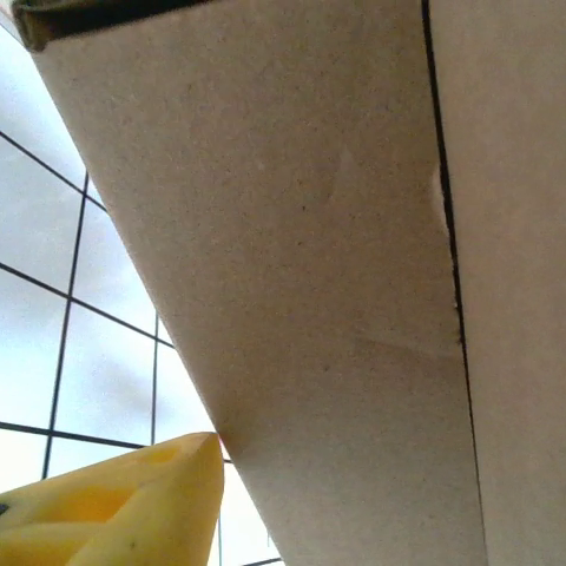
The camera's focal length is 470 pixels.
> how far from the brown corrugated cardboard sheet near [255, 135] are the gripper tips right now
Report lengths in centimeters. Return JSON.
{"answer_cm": 6.5}
